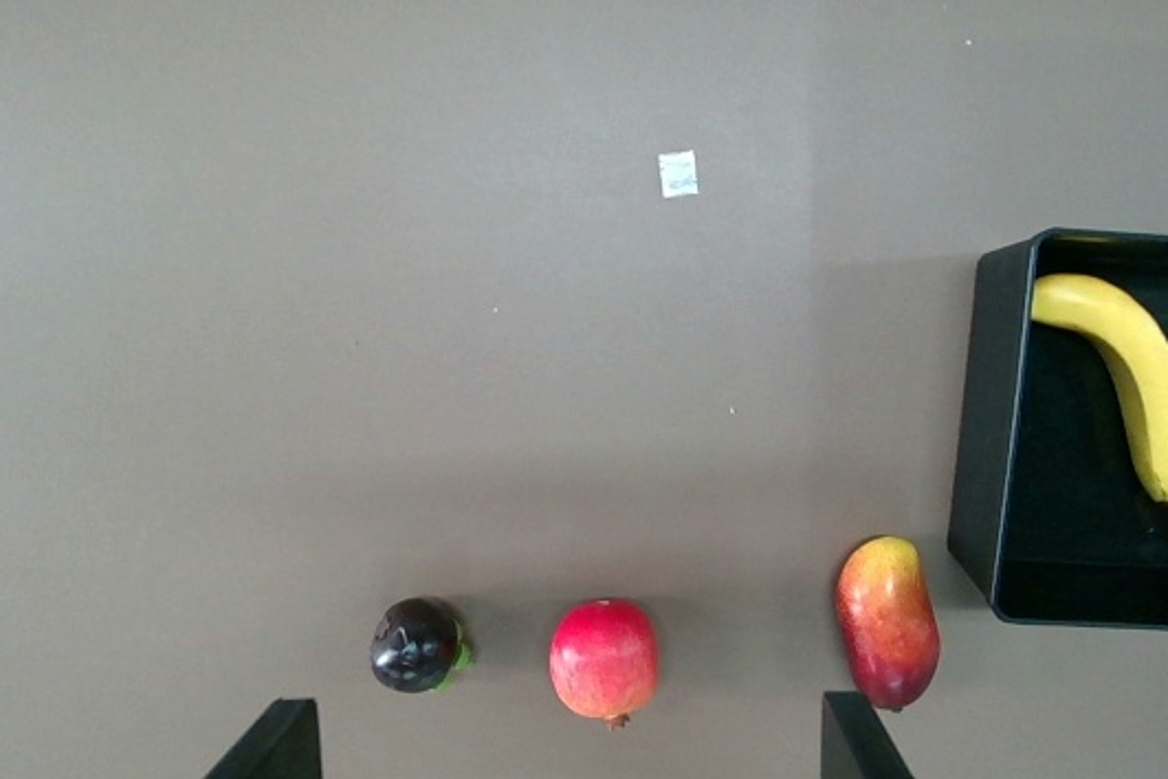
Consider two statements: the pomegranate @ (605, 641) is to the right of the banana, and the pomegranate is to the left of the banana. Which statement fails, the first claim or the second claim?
the first claim
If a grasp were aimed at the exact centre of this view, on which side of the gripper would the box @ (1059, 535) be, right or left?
right
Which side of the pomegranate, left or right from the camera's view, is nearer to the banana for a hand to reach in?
right
